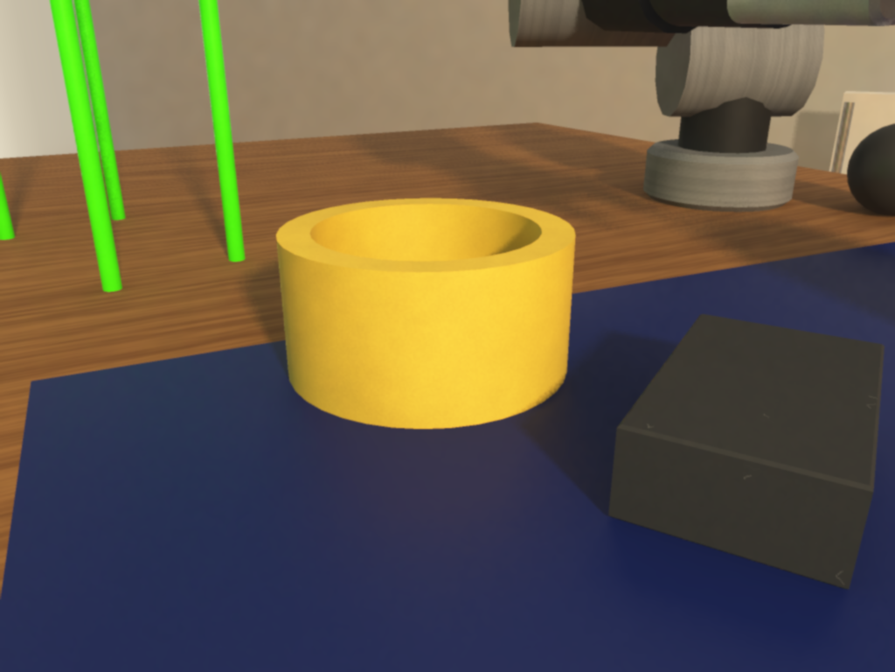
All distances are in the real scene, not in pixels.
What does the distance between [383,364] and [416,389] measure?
0.040ft

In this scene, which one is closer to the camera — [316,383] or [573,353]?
[316,383]

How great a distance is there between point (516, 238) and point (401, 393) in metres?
0.083

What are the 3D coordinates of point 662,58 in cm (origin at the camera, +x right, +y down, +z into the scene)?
(14.8, -19.1, 51.3)

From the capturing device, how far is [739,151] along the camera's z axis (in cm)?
48.6

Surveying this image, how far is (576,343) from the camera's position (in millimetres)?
279

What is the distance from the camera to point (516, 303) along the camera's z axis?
0.699ft

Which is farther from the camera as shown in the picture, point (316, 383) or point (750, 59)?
point (750, 59)

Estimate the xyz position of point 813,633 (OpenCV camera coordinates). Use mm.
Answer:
(71, 58, 145)

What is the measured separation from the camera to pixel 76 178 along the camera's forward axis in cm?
59.9

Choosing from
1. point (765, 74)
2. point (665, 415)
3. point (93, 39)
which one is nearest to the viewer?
point (665, 415)

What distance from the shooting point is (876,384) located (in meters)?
0.188

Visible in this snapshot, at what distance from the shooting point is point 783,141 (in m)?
2.626

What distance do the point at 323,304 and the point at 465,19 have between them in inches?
124.50

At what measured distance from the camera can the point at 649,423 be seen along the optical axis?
0.170m

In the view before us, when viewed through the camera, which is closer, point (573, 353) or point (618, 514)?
point (618, 514)

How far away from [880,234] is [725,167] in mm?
97

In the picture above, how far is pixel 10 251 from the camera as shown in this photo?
0.400m

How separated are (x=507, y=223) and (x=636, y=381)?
0.240ft

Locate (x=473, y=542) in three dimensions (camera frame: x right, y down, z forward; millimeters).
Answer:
(6, 47, 170)

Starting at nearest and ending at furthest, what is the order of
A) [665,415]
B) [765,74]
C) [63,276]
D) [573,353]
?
[665,415] < [573,353] < [63,276] < [765,74]

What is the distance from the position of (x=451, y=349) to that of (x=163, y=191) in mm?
417

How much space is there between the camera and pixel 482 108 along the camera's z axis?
318.4cm
